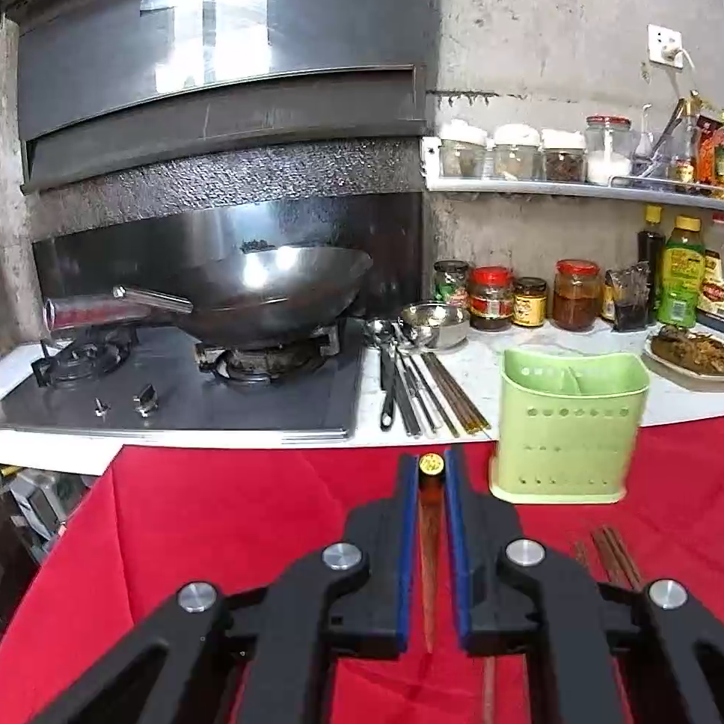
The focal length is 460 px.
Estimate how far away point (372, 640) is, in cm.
6.3
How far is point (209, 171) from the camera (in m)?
0.79
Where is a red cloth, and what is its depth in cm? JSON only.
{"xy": [217, 532], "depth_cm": 39.3}
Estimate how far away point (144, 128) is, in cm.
70.1
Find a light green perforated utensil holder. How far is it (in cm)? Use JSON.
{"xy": [570, 413], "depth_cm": 39.6}
